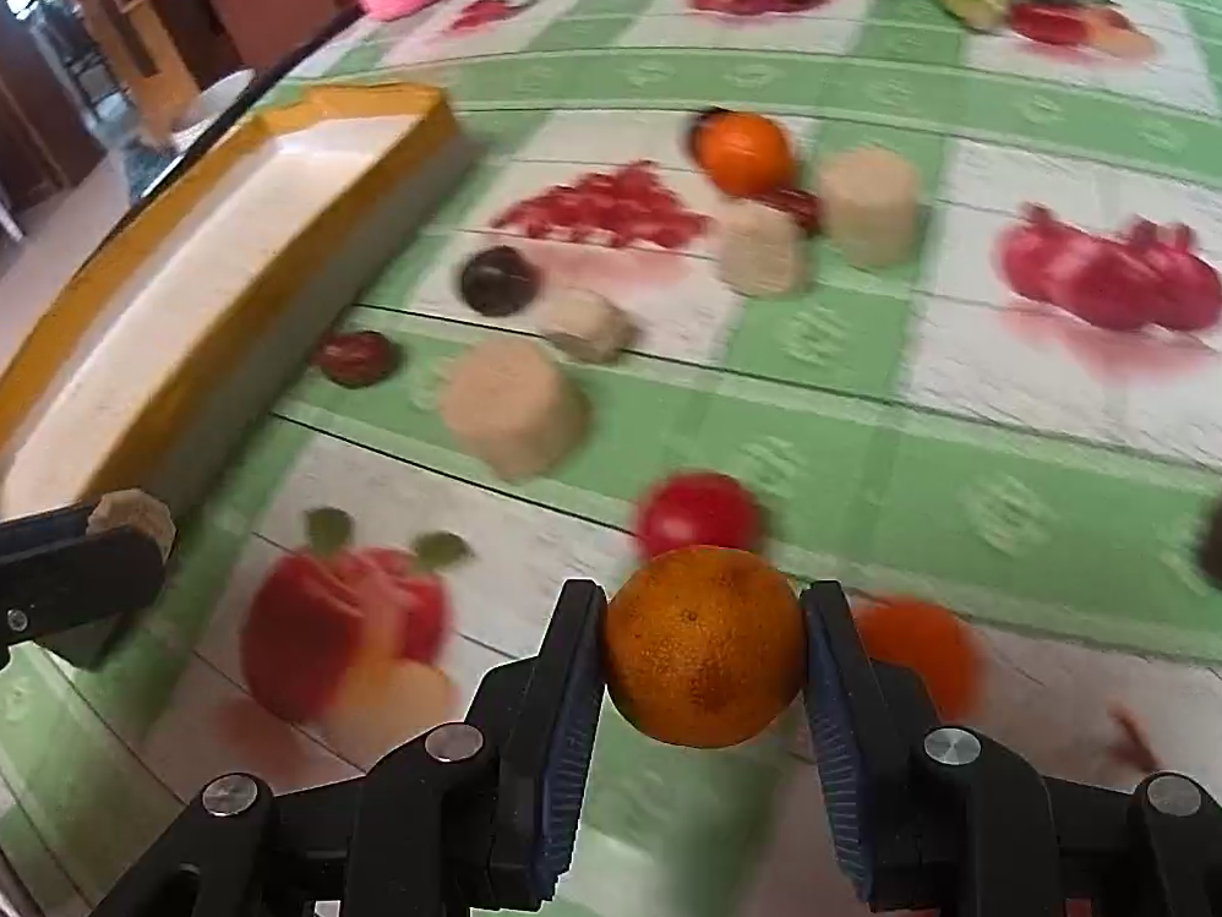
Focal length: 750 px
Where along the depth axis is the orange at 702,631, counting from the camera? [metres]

It's 0.101 m away.

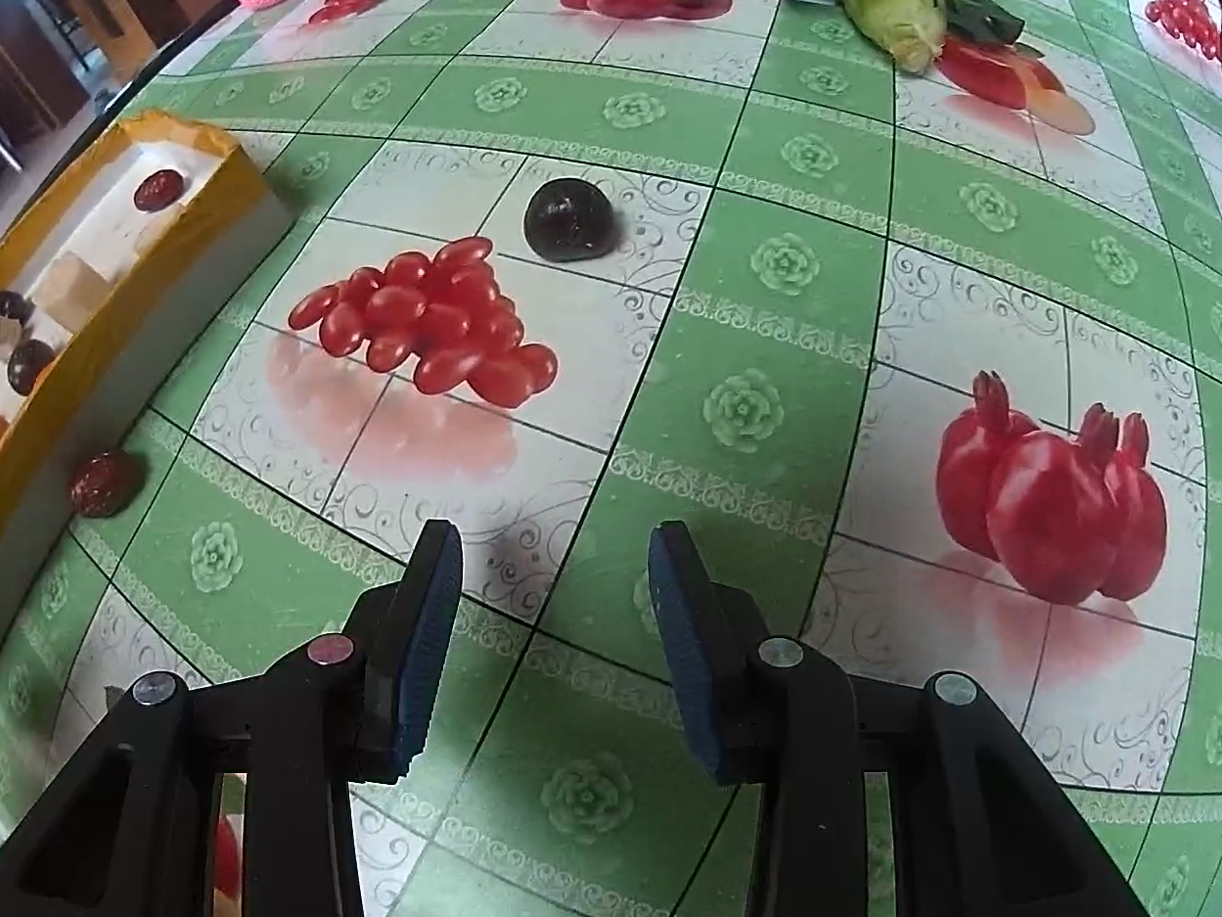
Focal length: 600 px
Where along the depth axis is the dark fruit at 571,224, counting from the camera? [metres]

It's 0.165 m away.

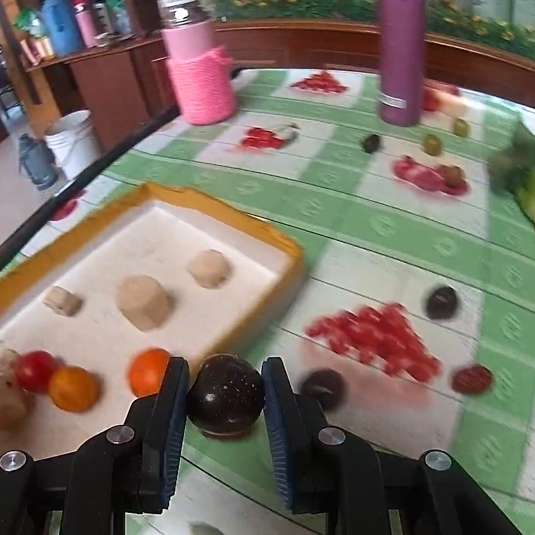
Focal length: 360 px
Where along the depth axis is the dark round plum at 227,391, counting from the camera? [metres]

It's 0.102 m away.

